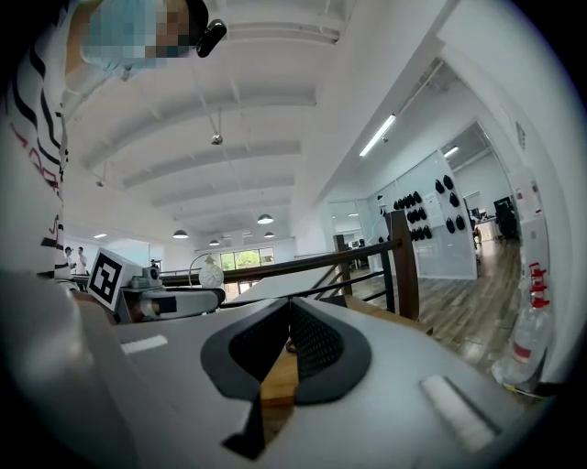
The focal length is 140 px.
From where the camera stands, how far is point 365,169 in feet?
12.254

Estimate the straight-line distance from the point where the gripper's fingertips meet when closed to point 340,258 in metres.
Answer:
0.968

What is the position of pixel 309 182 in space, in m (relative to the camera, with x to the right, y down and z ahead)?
(0.455, -1.192, 3.292)

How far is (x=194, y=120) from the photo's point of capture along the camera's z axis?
2.005 m

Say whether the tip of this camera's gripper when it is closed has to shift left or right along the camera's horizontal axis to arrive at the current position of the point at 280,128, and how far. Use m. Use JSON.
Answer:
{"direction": "left", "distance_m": 0.241}

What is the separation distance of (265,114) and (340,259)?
3070 mm

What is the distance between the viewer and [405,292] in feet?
3.341

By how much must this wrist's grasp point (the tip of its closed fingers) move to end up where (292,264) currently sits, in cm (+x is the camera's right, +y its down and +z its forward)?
(1.4, 17.5, 82.7)

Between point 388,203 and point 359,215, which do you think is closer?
point 388,203

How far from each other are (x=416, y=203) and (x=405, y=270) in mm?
2392

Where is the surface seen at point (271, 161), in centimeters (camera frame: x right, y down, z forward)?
(-55.8, -203.5, 379.5)

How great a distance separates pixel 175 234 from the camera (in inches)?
160.77

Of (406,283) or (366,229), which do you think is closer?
(406,283)

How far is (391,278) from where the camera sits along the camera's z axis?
3.330ft

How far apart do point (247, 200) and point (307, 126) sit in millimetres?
3500

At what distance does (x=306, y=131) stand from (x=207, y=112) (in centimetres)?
211.6

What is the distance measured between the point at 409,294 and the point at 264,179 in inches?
184.07

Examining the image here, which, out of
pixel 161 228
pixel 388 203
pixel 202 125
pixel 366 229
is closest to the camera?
pixel 202 125

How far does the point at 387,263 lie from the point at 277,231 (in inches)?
221.37

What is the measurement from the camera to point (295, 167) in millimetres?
4208

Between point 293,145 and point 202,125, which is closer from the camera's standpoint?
point 202,125

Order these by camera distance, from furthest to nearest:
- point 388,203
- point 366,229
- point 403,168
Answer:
point 366,229
point 388,203
point 403,168

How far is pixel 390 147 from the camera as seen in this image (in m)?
2.670

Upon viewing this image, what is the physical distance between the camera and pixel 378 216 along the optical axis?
3.637 metres

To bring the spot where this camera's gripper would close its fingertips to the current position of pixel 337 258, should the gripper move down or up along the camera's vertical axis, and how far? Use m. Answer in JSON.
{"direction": "down", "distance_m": 0.151}

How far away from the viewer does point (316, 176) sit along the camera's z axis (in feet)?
9.111

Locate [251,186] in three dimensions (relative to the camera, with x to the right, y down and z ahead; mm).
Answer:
(-1385, -1581, 4677)
